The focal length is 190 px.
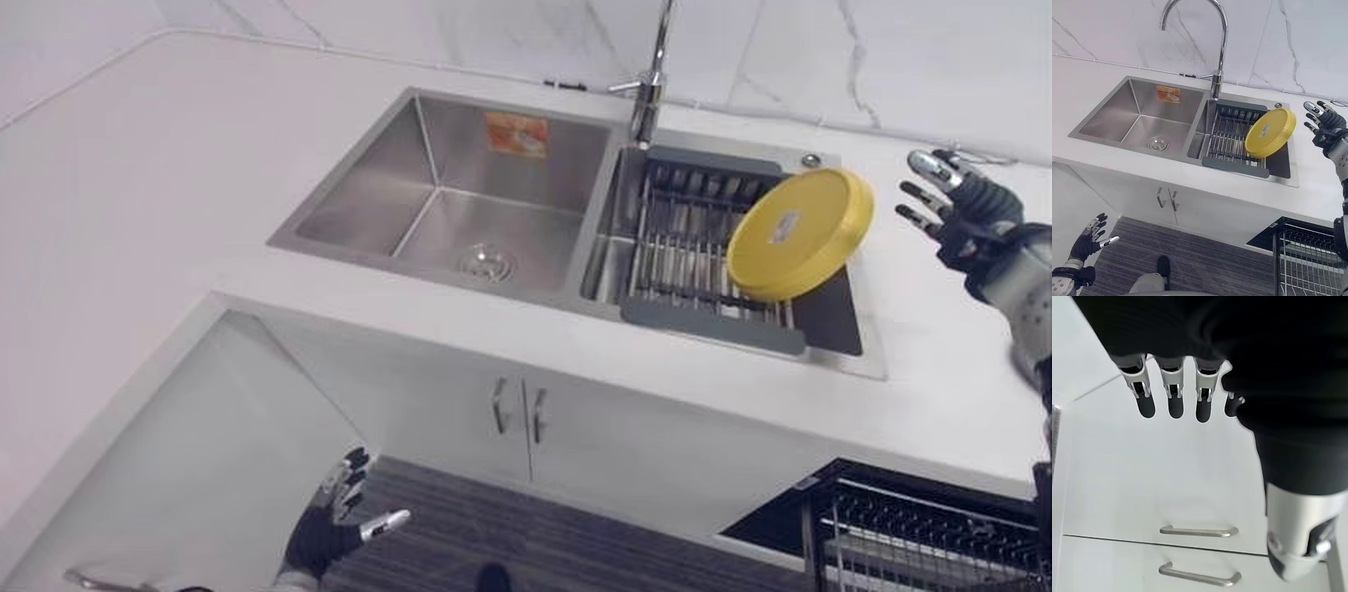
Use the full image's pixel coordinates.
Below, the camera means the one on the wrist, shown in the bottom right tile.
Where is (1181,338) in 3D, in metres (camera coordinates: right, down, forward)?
(-0.007, -0.037, 0.070)

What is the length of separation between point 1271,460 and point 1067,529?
2.176 feet

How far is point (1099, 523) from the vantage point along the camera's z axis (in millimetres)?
467

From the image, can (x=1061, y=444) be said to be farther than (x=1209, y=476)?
Yes

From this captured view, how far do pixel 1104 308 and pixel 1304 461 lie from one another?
7.9 cm

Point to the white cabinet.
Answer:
[1158, 493]

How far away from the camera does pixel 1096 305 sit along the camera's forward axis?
6.5cm

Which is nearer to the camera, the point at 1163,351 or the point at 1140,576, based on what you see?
the point at 1163,351

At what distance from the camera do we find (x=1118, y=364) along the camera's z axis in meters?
0.125

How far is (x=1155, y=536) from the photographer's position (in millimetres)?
363

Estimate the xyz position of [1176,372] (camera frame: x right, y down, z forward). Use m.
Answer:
(-0.016, -0.050, 0.138)

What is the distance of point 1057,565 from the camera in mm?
525

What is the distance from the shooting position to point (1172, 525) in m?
0.342

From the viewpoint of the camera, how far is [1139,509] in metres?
0.403

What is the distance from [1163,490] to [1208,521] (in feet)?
0.385

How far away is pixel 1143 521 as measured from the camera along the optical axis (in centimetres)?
38.8

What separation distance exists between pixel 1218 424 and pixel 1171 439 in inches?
4.32
